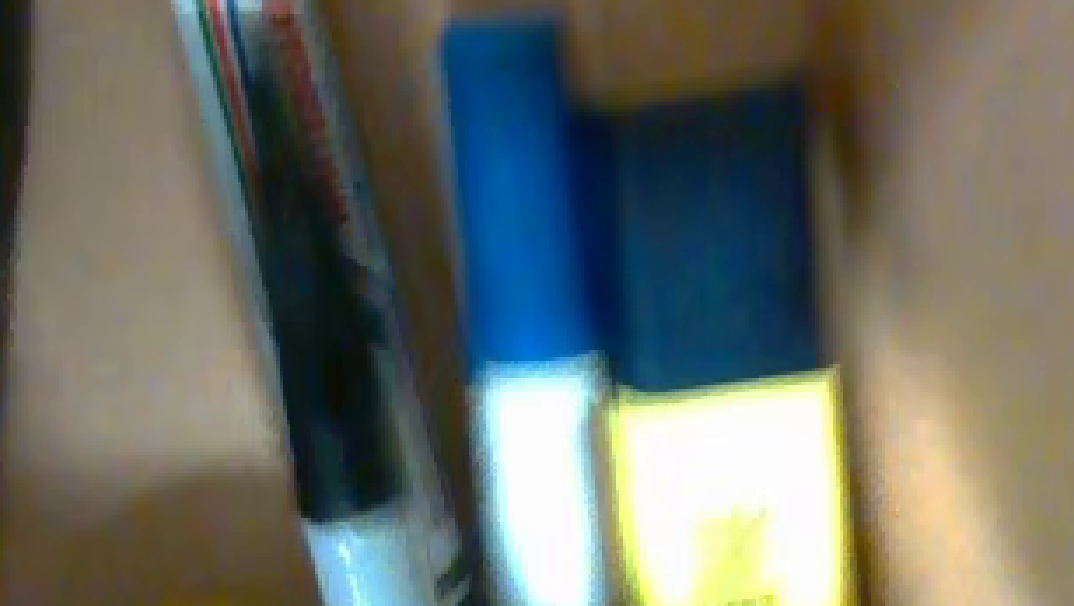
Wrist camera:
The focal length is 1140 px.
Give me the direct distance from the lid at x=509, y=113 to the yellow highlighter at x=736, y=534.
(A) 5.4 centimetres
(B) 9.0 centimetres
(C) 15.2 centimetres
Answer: A
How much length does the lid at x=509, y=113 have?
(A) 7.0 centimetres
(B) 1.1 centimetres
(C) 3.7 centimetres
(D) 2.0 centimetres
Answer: C
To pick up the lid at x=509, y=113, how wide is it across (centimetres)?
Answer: 1.2 centimetres
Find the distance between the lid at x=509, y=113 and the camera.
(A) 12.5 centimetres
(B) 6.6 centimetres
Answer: A
